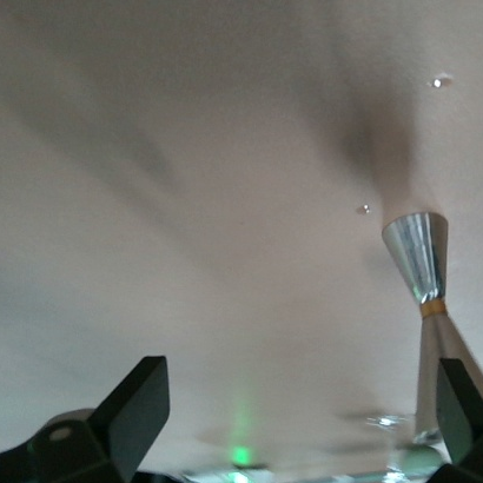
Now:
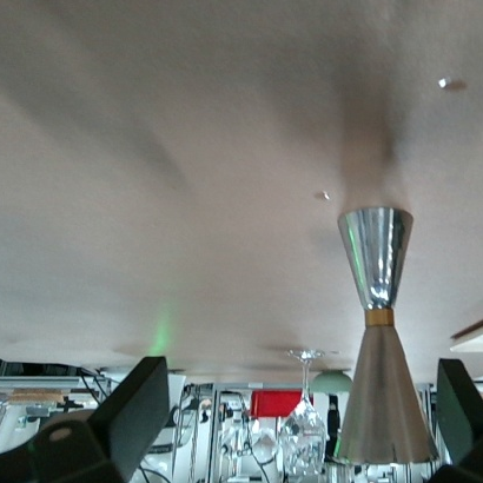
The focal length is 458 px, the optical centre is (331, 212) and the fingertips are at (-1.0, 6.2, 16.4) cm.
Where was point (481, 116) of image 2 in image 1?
[477, 106]
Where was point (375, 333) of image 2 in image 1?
[430, 323]
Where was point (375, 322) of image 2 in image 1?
[429, 311]
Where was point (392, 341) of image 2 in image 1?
[448, 327]
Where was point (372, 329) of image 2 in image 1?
[428, 319]
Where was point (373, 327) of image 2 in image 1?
[428, 318]
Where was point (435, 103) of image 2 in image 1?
[431, 101]
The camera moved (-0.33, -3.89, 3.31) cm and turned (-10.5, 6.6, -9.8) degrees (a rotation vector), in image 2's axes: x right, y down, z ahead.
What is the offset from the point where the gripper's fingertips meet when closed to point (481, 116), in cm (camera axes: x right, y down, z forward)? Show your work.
In image 1: (477, 106)
Lens distortion: small
Without the rotation = (477, 106) rotated by (10.5, -6.6, 9.8) degrees = (451, 41)
Parallax in y = 41 − 116 = -75 px
Pixels from centre = 41 − 212 = -171 px
Depth = (focal length × move down − pixels from centre × move ahead) / parallax = (458 × (-3.89) − (-171) × 3.31) / (-75) = (-1781.62 − (-566.01)) / (-75) = -1215.61 / (-75) = 16.2 cm
Right of the camera = (x − centre x) × depth / focal length = (481 − 331) × 16.2 / 458 = 5.3 cm
Down from the camera = (y − centre y) × depth / focal length = (116 − 212) × 16.2 / 458 = -3.4 cm
Offset = (right, down, depth) − fingertips = (5.3, -3.4, 16.2) − (-1.0, 6.2, 16.4) = (6.3, -9.6, -0.2) cm
Between the fingers? no
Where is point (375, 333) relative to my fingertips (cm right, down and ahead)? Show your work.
In image 1: (430, 323)
Lens distortion: small
Without the rotation = (430, 323) rotated by (10.5, -6.6, 9.8) degrees = (362, 246)
Parallax in y = 246 − 333 = -87 px
Pixels from centre = 246 − 212 = 34 px
Depth = (focal length × move down − pixels from centre × move ahead) / parallax = (458 × (-3.89) − 34 × 3.31) / (-87) = (-1781.62 − 112.54) / (-87) = -1894.16 / (-87) = 21.8 cm
Right of the camera = (x − centre x) × depth / focal length = (375 − 331) × 21.8 / 458 = 2.1 cm
Down from the camera = (y − centre y) × depth / focal length = (333 − 212) × 21.8 / 458 = 5.8 cm
Offset = (right, down, depth) − fingertips = (2.1, 5.8, 21.8) − (-1.0, 6.2, 16.4) = (3.1, -0.4, 5.4) cm
Between the fingers? no
